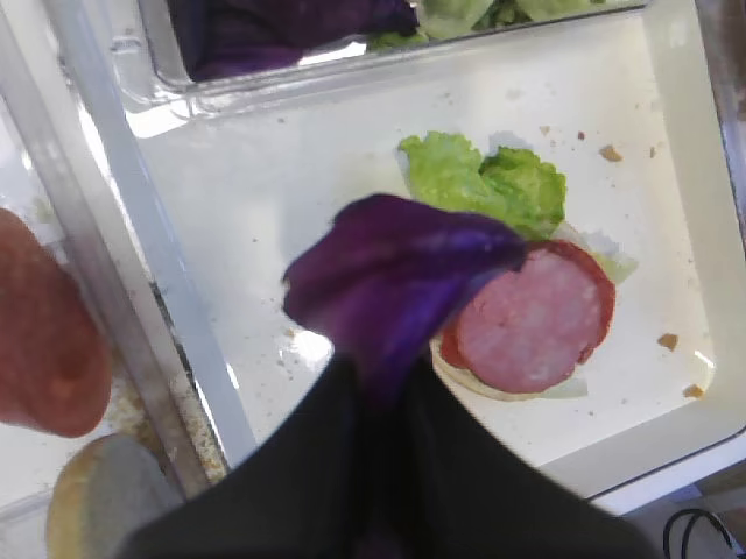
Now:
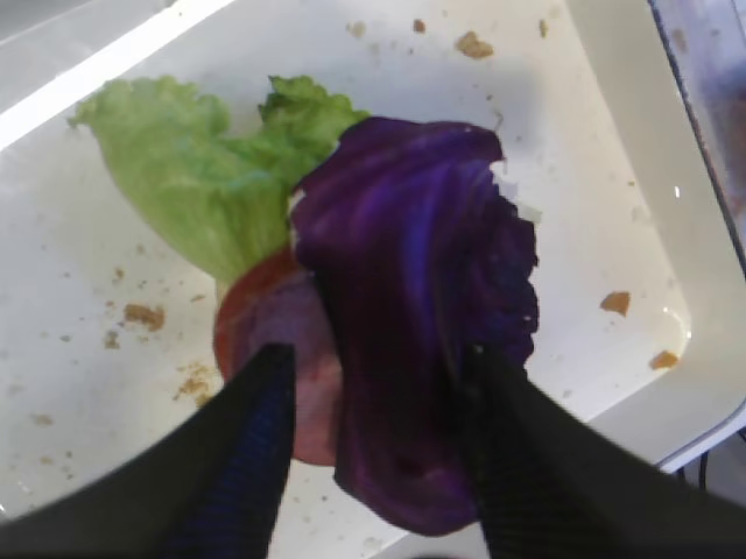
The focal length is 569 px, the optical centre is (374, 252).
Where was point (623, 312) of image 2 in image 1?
[671, 349]
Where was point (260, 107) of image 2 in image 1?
[481, 162]
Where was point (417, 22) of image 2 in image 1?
[580, 132]
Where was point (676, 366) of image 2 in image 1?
[701, 397]
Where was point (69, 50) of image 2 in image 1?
[385, 108]
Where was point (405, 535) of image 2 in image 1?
hidden
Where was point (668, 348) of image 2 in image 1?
[696, 383]
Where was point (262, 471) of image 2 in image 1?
on the gripper
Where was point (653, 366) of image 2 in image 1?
[685, 394]
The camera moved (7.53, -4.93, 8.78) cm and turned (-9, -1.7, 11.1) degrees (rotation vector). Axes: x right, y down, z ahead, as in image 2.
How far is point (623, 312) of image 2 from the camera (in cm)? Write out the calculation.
Match in image 1: (671, 349)
Lens distortion: small
With the camera's turn undone = (671, 349) rotated by (9, 1.7, -11.1) degrees = (695, 199)
Shift in y = 199 - 312 = -113 px
Pixels from centre = 199 - 252 = -53 px
Depth = (focal length * move down - pixels from centre * move ahead) / shift = (569 * (-4.93) - (-53) * 8.78) / (-113) = (-2805.17 - (-465.34)) / (-113) = -2339.83 / (-113) = 20.7 cm
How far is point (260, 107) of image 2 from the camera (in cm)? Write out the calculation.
Match in image 1: (481, 162)
Lens distortion: small
With the camera's turn undone = (481, 162) rotated by (9, 1.7, -11.1) degrees = (474, 45)
Shift in x = 474 - 260 = 214 px
Pixels from centre = 474 - 374 = 100 px
Depth = (focal length * move right - pixels from centre * move ahead) / shift = (569 * 7.53 - 100 * 8.78) / 214 = (4284.57 - 878) / 214 = 3406.57 / 214 = 15.9 cm
